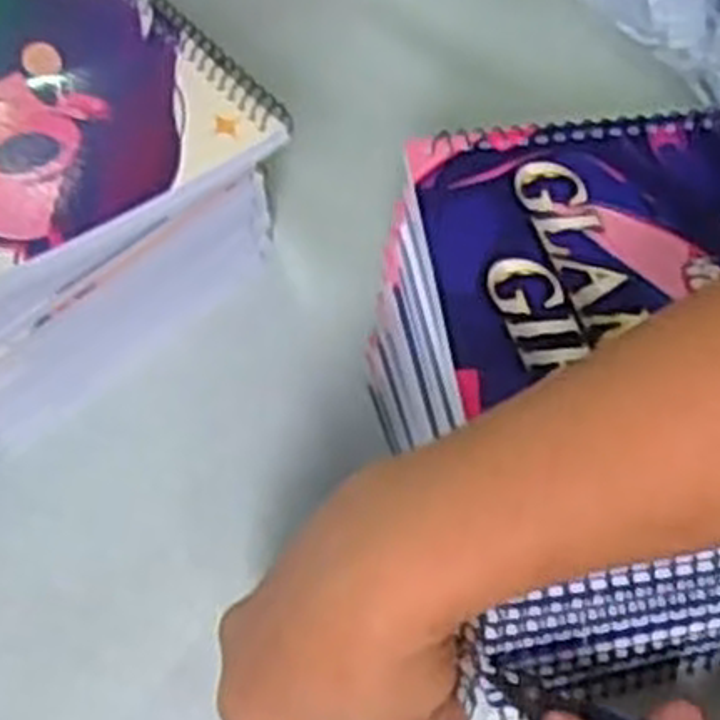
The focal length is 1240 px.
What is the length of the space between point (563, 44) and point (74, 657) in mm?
381

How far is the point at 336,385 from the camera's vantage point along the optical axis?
511 mm

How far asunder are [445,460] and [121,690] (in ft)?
0.615

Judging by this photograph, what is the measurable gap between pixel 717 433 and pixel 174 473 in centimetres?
26.9

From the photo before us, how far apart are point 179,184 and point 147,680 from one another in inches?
6.72

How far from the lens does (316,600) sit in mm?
302

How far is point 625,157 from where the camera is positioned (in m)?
0.415

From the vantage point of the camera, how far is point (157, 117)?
435 mm

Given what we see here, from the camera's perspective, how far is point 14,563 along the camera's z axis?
0.456 meters

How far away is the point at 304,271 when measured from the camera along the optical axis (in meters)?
0.544

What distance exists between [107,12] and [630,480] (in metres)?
0.288

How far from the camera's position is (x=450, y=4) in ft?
2.138

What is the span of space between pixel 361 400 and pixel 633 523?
0.781ft

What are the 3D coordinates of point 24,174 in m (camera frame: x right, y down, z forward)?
(-0.112, -0.061, 0.416)

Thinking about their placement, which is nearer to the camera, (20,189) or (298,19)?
(20,189)

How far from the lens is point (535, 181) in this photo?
1.346 feet

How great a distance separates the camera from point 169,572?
1.494 ft

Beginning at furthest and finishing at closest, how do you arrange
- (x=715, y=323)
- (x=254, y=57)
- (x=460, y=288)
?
1. (x=254, y=57)
2. (x=460, y=288)
3. (x=715, y=323)

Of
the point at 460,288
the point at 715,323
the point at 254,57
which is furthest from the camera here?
the point at 254,57

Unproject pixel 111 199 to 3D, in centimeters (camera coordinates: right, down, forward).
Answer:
(-8.2, -5.2, 41.0)

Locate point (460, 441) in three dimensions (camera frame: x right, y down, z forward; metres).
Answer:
(0.024, 0.020, 0.298)

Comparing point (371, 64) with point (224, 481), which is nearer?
point (224, 481)
